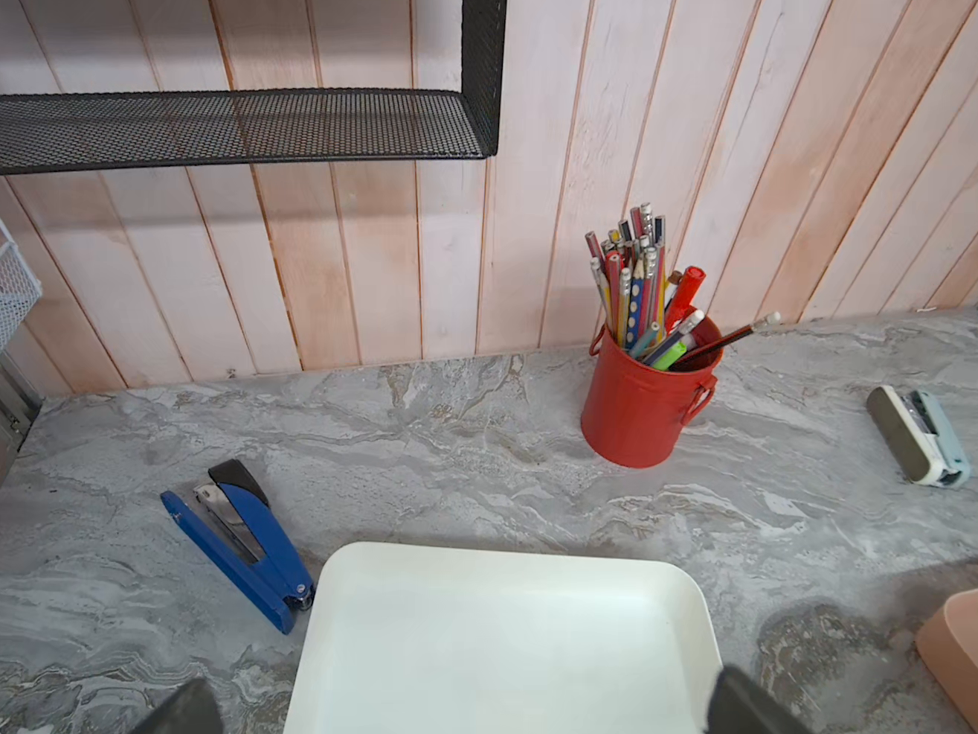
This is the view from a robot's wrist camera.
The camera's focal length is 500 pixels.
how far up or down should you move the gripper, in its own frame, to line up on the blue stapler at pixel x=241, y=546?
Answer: 17.1 centimeters down
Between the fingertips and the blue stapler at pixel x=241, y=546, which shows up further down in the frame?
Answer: the fingertips
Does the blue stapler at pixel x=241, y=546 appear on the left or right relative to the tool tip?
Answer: left
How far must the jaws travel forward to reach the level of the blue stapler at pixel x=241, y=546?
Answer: about 23.3 centimeters
